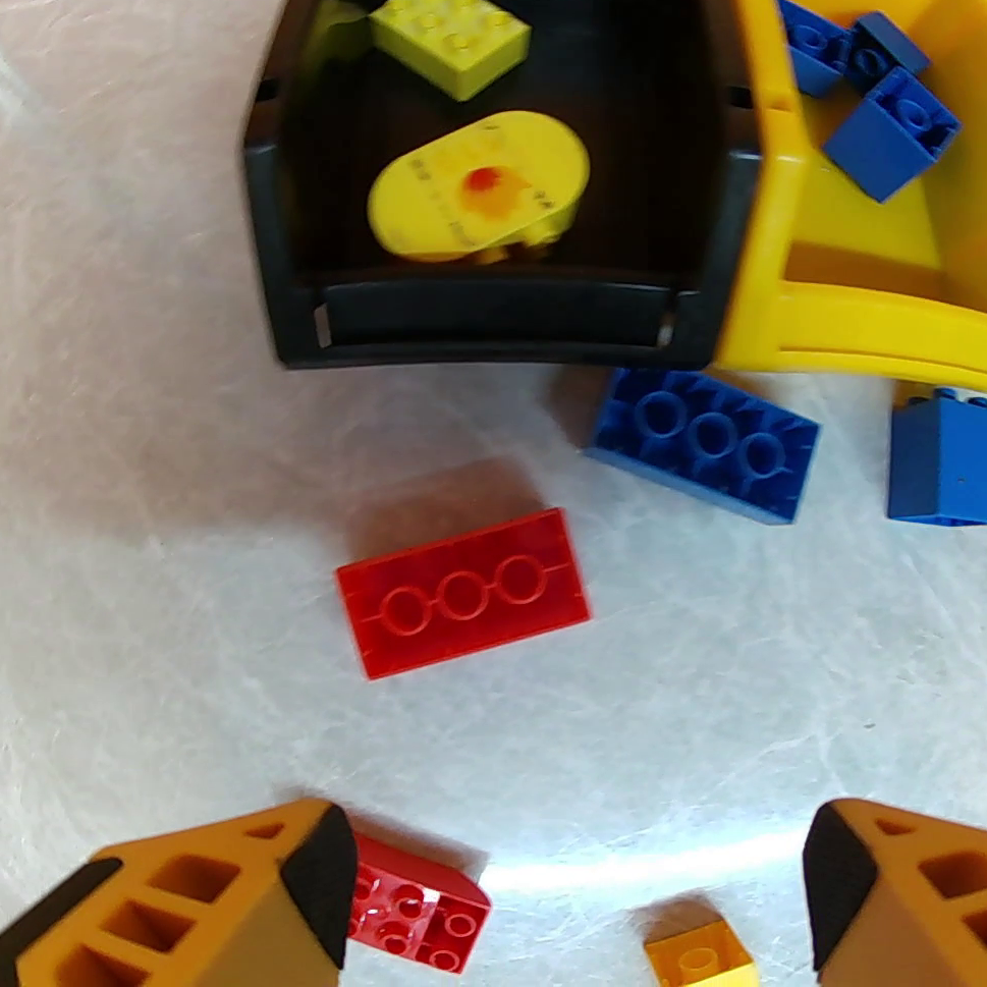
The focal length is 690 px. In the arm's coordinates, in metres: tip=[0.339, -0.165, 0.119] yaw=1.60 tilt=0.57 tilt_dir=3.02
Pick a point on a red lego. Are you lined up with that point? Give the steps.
Red lego: at (505, 583)
Where the gripper would land: (490, 672)
Gap right in the picture: about 0.004 m
Gap up in the picture: about 0.028 m
Picture right, in the arm's axes = (cos(yaw), sin(yaw)) = (cos(1.60), sin(1.60)) = (-0.029, 1.000)
Picture up, in the arm's axes = (-sin(yaw), cos(yaw)) = (-1.000, -0.029)
Move = gap right * picture right + gap up * picture up = 0.004 * (-0.029, 1.000) + 0.028 * (-1.000, -0.029) = (-0.028, 0.003) m
Goal = tip + move = (0.339, -0.165) + (-0.028, 0.003) = (0.311, -0.162) m
Length of the move = sqrt((-0.028)^2 + 0.003^2) = 0.028 m
Lined up (within 0.02 m)? 0.028 >= 0.02, so no
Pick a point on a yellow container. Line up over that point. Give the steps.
Yellow container: at (953, 282)
Where the gripper would land: (490, 672)
Gap right in the picture: about 0.170 m
Gap up in the picture: about 0.135 m
Picture right, in the arm's axes = (cos(yaw), sin(yaw)) = (cos(1.60), sin(1.60)) = (-0.029, 1.000)
Picture up, in the arm's axes = (-sin(yaw), cos(yaw)) = (-1.000, -0.029)
Move = gap right * picture right + gap up * picture up = 0.170 * (-0.029, 1.000) + 0.135 * (-1.000, -0.029) = (-0.140, 0.166) m
Goal = tip + move = (0.339, -0.165) + (-0.140, 0.166) = (0.199, 0.001) m
Length of the move = sqrt((-0.140)^2 + 0.166^2) = 0.217 m
Already lined up (within 0.02 m)? 0.217 >= 0.02, so no
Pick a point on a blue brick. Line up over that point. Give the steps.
Blue brick: at (686, 431)
Where the gripper would land: (490, 672)
Gap right in the picture: about 0.054 m
Gap up in the picture: about 0.070 m
Picture right, in the arm's axes = (cos(yaw), sin(yaw)) = (cos(1.60), sin(1.60)) = (-0.029, 1.000)
Picture up, in the arm's axes = (-sin(yaw), cos(yaw)) = (-1.000, -0.029)
Move = gap right * picture right + gap up * picture up = 0.054 * (-0.029, 1.000) + 0.070 * (-1.000, -0.029) = (-0.072, 0.052) m
Goal = tip + move = (0.339, -0.165) + (-0.072, 0.052) = (0.267, -0.113) m
Length of the move = sqrt((-0.072)^2 + 0.052^2) = 0.089 m
Already lined up (within 0.02 m)? 0.089 >= 0.02, so no
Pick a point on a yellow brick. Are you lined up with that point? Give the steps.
Yellow brick: at (437, 29)
Where the gripper would land: (490, 672)
Gap right in the picture: about -0.026 m
Gap up in the picture: about 0.211 m
Picture right, in the arm's axes = (cos(yaw), sin(yaw)) = (cos(1.60), sin(1.60)) = (-0.029, 1.000)
Picture up, in the arm's axes = (-sin(yaw), cos(yaw)) = (-1.000, -0.029)
Move = gap right * picture right + gap up * picture up = -0.026 * (-0.029, 1.000) + 0.211 * (-1.000, -0.029) = (-0.210, -0.032) m
Goal = tip + move = (0.339, -0.165) + (-0.210, -0.032) = (0.129, -0.197) m
Length of the move = sqrt((-0.210)^2 + (-0.032)^2) = 0.212 m
Lined up (within 0.02 m)? 0.212 >= 0.02, so no
